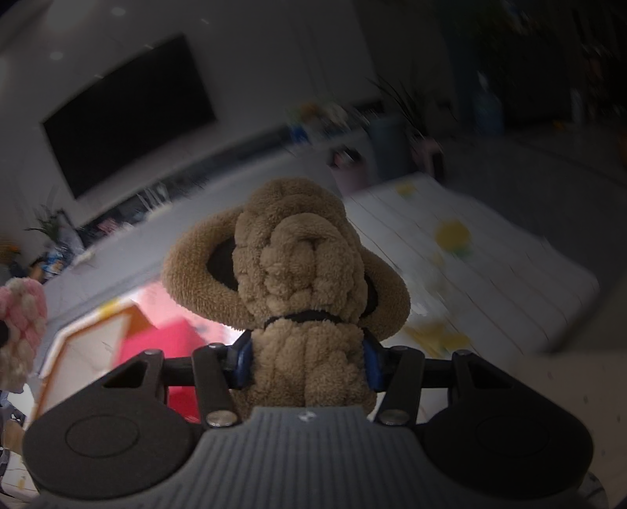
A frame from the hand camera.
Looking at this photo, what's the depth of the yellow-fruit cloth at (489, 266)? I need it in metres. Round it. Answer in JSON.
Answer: {"estimate_m": 0.4}
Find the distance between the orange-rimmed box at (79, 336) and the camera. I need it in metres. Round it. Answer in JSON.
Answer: {"estimate_m": 0.4}
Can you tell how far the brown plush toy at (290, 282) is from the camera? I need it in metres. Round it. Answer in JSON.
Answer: {"estimate_m": 0.1}
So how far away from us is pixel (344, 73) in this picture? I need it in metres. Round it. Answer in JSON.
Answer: {"estimate_m": 1.8}
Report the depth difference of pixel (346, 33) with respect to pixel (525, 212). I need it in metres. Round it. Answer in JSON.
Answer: {"estimate_m": 0.5}
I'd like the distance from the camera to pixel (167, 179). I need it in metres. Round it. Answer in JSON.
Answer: {"estimate_m": 1.8}
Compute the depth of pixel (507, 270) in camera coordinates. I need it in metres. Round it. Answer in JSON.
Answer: {"estimate_m": 0.4}
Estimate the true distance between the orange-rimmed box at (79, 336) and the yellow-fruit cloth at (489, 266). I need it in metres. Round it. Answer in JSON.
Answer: {"estimate_m": 0.7}
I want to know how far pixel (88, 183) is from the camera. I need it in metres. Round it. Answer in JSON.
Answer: {"estimate_m": 1.5}
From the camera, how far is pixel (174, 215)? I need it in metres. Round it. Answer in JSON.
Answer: {"estimate_m": 1.7}
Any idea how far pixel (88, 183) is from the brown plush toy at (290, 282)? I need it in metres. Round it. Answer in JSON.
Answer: {"estimate_m": 2.2}
